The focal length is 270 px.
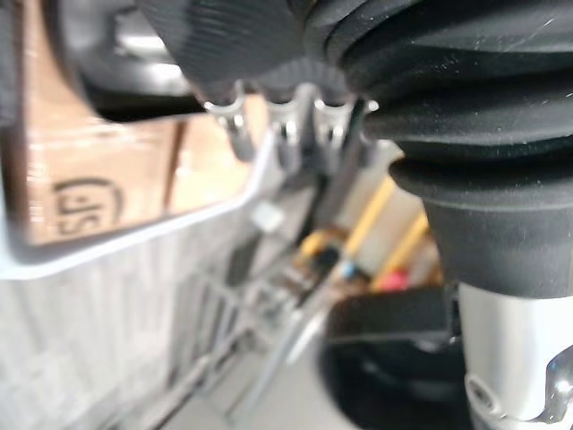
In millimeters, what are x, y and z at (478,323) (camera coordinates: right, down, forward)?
(65, 35, 96)

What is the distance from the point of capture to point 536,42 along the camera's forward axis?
4.5 cm

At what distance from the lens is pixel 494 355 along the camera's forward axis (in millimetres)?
95

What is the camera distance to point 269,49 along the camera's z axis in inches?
3.21

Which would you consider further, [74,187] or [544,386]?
[74,187]

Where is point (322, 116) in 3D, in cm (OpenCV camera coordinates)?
(1.7, -6.5, 16.5)

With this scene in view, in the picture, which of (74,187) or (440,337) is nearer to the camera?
(440,337)

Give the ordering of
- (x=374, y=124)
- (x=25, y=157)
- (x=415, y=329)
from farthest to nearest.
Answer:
(x=25, y=157), (x=415, y=329), (x=374, y=124)

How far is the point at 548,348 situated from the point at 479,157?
2.84 inches

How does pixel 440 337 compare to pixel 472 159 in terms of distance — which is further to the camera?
pixel 440 337

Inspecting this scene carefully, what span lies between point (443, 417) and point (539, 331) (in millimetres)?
52

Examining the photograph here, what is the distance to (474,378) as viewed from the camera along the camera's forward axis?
105mm

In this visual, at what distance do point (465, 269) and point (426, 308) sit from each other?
56 millimetres

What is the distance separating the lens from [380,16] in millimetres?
55

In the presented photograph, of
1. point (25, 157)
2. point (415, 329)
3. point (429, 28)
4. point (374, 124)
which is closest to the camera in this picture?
point (429, 28)

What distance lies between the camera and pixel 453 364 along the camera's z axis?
9.9 centimetres

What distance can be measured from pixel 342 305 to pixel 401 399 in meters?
0.057

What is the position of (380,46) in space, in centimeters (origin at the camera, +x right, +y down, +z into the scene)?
(1.8, -3.7, 5.6)

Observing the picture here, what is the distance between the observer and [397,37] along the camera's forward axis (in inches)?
2.08

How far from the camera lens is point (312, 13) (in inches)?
2.54

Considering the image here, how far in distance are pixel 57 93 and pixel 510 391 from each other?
358mm

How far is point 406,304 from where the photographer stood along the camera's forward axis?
143mm

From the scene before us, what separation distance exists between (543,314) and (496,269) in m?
0.026
